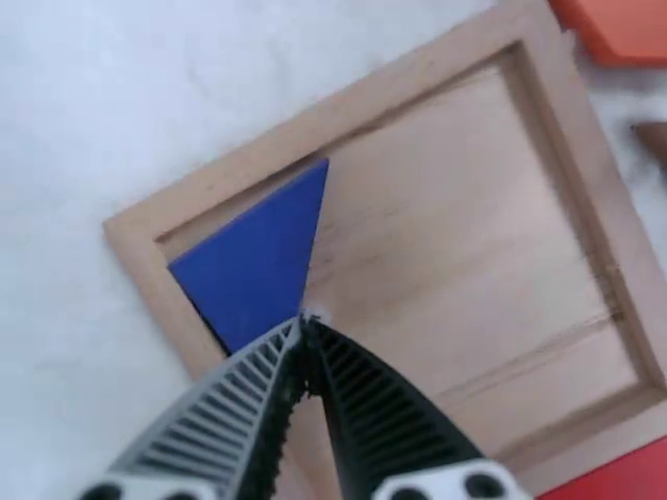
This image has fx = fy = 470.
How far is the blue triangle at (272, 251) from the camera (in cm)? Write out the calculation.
Actual size ≈ 2.7 cm
Edge pixels: (245, 211), (303, 295)
Size in the image = √((303 − 245)² + (295 − 211)²) = 102 px
Depth = focal length × actual size / size in the image = 470 × 2.7 / 102 = 12.4 cm
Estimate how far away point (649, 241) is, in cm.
13.0
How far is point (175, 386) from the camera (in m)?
0.13
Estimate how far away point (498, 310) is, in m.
0.13
